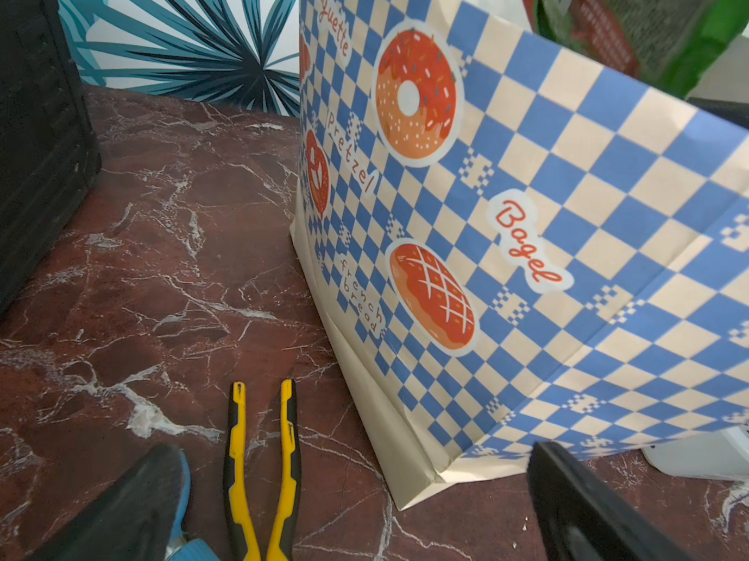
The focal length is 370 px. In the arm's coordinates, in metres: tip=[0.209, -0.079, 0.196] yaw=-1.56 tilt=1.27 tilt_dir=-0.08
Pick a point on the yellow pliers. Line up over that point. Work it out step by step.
Yellow pliers: at (244, 524)
Going straight down, the gripper lands at: (279, 560)
Gap right in the picture ~ -0.023 m
Gap up in the picture ~ 0.016 m
Picture right, in the arm's axes = (cos(yaw), sin(yaw)) = (cos(-1.56), sin(-1.56)) = (0.011, -1.000)
Picture up, in the arm's axes = (-sin(yaw), cos(yaw)) = (1.000, 0.011)
Move = gap right * picture right + gap up * picture up = -0.023 * (0.011, -1.000) + 0.016 * (1.000, 0.011) = (0.016, 0.023) m
Target = tip + move = (0.209, -0.079) + (0.016, 0.023) = (0.225, -0.056) m
Length of the move = sqrt(0.016**2 + 0.023**2) = 0.028 m
Lined up to begin with (within 0.02 m)? 0.028 >= 0.02, so no
